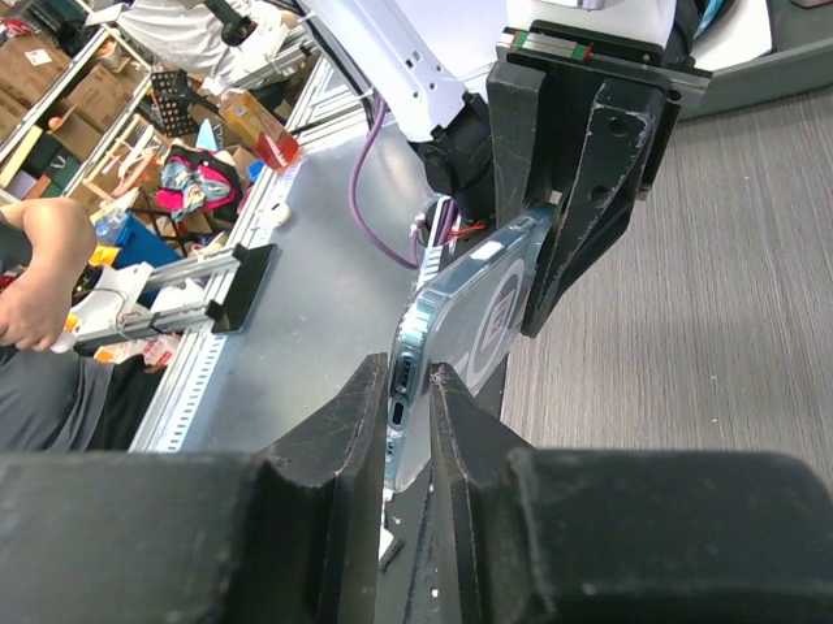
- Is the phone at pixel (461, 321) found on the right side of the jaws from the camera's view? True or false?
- True.
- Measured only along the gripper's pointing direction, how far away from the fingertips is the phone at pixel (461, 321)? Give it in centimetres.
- 1.9 cm forward.
